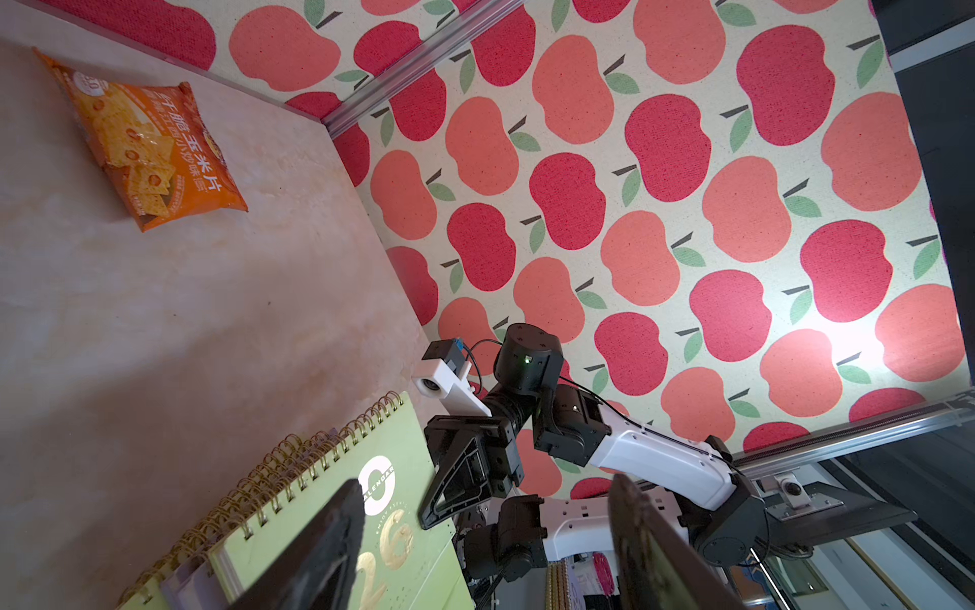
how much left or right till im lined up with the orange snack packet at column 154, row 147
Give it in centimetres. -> 29.0 cm to the left
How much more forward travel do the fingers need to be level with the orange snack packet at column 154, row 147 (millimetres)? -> 264 mm
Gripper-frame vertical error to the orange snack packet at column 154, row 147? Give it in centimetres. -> 6.4 cm up
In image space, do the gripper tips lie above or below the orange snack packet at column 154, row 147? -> below
